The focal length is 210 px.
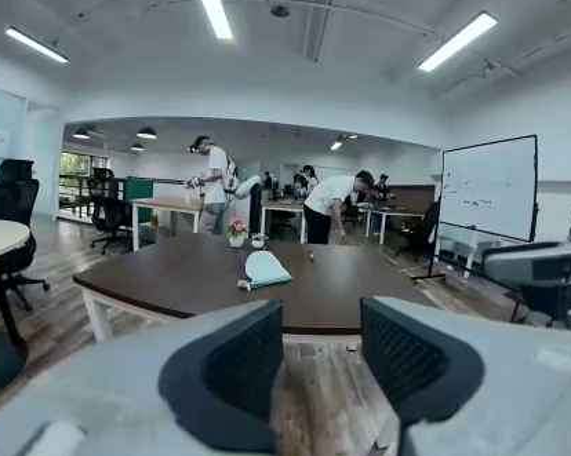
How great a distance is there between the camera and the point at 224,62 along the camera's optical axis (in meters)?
2.850

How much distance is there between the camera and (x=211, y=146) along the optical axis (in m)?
2.329

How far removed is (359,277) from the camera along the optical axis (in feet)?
2.615

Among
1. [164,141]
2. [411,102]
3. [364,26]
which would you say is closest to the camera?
[364,26]

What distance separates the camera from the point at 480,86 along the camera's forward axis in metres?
1.892

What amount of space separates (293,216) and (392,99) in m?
3.290

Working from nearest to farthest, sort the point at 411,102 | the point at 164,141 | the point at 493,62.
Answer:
the point at 493,62, the point at 411,102, the point at 164,141

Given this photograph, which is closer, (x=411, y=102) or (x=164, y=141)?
(x=411, y=102)

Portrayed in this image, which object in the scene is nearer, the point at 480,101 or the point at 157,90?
the point at 480,101

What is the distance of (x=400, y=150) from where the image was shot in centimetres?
441.8

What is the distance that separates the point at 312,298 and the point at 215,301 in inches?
11.18

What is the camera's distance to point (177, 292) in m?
0.608

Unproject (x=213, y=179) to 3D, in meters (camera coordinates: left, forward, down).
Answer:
(0.845, 2.337, -0.537)

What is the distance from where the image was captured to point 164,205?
2.492 m

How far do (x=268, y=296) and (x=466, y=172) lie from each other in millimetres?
2259

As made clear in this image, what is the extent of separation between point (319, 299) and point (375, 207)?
418.9 centimetres

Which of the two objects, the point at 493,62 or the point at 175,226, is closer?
the point at 493,62

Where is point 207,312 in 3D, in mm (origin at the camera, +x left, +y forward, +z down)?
(206, 536, 222)

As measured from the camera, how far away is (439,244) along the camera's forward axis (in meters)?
2.900

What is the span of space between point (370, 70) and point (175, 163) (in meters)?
4.739

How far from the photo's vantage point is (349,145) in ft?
15.567

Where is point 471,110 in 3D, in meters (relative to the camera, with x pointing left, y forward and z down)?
(-2.996, 2.229, -1.853)

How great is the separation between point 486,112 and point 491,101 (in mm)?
195
